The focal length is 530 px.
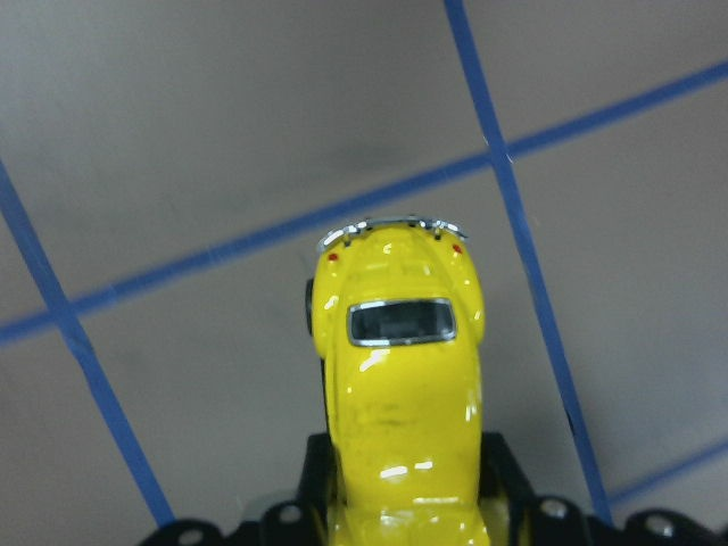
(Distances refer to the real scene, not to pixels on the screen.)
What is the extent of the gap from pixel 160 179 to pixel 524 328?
21.6cm

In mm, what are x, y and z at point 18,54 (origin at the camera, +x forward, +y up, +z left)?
(245, 102, 162)

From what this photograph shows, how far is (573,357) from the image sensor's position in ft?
1.047

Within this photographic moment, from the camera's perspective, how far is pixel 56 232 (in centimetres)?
25.9

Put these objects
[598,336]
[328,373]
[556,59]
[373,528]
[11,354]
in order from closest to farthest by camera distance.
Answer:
[373,528], [328,373], [11,354], [556,59], [598,336]

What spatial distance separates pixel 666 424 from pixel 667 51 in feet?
0.748

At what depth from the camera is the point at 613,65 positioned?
296mm

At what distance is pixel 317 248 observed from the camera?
0.277 meters

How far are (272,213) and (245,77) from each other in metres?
0.068

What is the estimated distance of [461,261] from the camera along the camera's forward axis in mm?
154

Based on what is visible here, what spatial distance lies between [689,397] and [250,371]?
276mm

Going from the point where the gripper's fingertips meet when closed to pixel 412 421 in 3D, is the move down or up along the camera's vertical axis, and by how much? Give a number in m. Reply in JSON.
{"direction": "up", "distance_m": 0.018}

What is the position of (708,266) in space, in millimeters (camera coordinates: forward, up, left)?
(326, 4, -211)

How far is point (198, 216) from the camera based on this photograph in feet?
0.886

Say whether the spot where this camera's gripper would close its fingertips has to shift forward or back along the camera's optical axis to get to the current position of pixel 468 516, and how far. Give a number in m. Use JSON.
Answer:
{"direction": "back", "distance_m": 0.050}

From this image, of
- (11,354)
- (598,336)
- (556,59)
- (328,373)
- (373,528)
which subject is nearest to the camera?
(373,528)

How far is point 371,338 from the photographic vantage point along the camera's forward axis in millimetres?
143

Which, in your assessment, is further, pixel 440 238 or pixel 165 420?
pixel 165 420

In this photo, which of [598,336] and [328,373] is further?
[598,336]

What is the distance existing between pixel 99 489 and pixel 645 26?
1.290 feet

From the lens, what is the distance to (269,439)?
29.4 cm

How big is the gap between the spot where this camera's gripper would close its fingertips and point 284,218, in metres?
0.155

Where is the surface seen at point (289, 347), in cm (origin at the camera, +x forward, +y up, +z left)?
(28.8, -4.1, 4.2)

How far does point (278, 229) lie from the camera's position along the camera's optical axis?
0.278 m

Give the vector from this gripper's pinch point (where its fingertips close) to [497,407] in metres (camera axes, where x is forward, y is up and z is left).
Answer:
(0.155, -0.023, -0.066)

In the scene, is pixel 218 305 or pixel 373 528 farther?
pixel 218 305
